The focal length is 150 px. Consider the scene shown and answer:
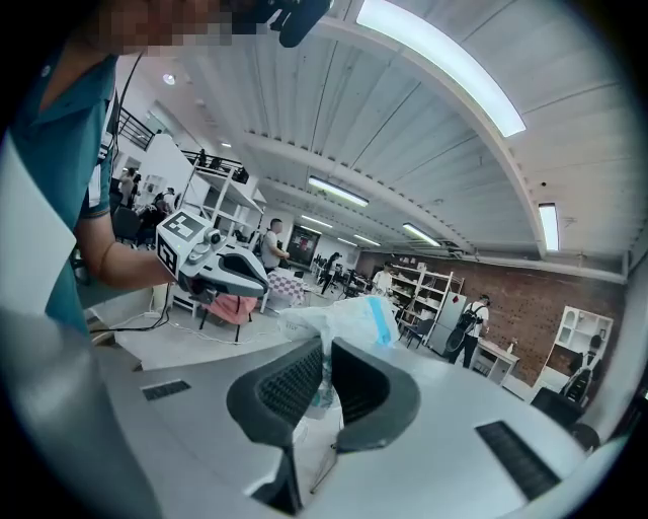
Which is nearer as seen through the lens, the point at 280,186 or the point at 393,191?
the point at 393,191

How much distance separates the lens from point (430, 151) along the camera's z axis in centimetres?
140.2

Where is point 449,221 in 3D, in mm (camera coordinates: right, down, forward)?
(2495, -776, 2683)

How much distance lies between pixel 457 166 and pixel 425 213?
135.7 centimetres

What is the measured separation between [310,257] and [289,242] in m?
0.937

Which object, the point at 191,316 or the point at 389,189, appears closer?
the point at 191,316

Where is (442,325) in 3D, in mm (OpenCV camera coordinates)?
(2629, 1565, 2910)

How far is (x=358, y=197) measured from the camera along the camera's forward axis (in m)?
2.564

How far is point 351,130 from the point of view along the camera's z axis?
1511mm

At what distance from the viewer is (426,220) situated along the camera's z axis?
274.1 centimetres

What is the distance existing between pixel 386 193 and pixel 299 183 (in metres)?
2.101

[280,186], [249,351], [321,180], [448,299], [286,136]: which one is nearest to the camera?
[249,351]

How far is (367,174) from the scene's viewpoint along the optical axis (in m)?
2.378

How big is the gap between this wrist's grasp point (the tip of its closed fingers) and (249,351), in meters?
2.015

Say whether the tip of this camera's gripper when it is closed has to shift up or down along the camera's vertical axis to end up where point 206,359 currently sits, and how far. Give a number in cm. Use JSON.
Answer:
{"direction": "down", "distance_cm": 96.6}

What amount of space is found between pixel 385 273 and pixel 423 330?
1.533m

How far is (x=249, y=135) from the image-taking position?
73.08 inches

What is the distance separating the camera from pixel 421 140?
1.311 metres

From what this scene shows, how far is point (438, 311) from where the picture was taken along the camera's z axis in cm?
312.9

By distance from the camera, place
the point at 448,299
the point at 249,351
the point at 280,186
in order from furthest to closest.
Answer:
1. the point at 280,186
2. the point at 448,299
3. the point at 249,351

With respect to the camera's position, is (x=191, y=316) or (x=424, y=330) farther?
(x=424, y=330)

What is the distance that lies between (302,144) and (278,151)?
0.380 metres

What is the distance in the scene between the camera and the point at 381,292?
332.5 cm

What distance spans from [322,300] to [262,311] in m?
2.099

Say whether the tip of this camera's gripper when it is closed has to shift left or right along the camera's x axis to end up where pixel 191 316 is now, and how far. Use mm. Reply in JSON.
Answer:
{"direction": "left", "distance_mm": 1838}

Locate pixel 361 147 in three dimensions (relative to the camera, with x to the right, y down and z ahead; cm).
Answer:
(43.3, -149.3, 177.2)

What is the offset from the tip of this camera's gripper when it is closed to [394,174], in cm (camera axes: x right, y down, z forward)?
(101.2, -135.6, 200.0)
